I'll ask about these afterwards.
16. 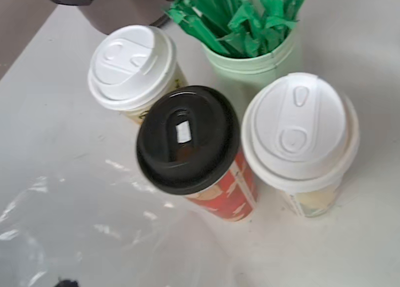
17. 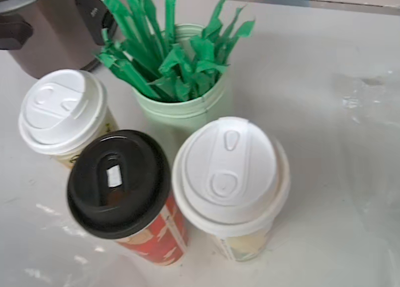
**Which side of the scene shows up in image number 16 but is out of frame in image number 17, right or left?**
left

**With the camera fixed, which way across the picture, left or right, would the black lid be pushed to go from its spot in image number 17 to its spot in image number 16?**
right

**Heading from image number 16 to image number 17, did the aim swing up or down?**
up

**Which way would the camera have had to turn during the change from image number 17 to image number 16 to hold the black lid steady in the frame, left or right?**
right

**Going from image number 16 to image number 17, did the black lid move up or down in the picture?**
down

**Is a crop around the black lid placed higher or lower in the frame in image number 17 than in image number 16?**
lower

